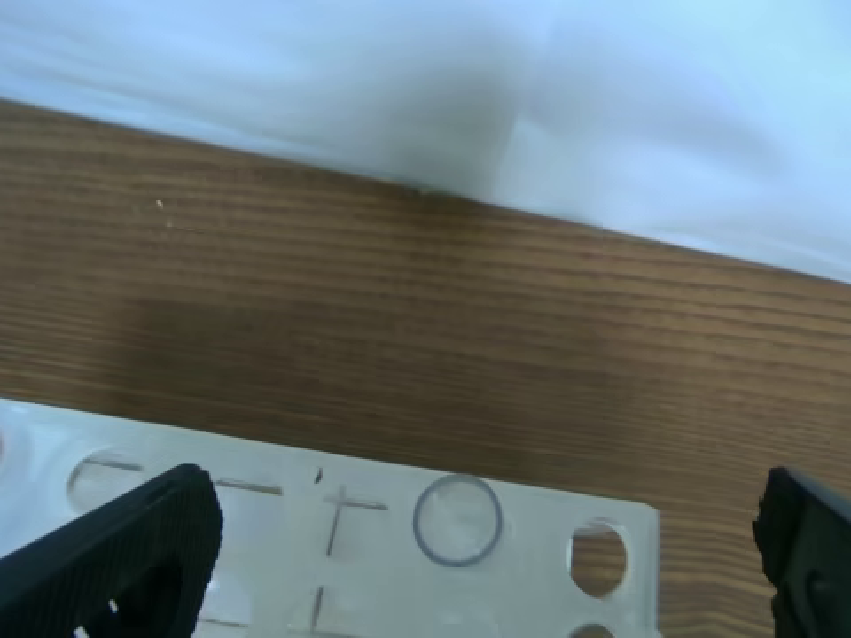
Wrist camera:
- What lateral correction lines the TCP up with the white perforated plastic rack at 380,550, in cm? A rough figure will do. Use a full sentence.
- Measured left/right from the fingertips, the white perforated plastic rack at 380,550 sits 4 centimetres to the left.
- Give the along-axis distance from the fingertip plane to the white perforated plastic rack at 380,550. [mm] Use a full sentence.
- For the fingertips to be even with the white perforated plastic rack at 380,550, the arm must advance 73 millimetres.
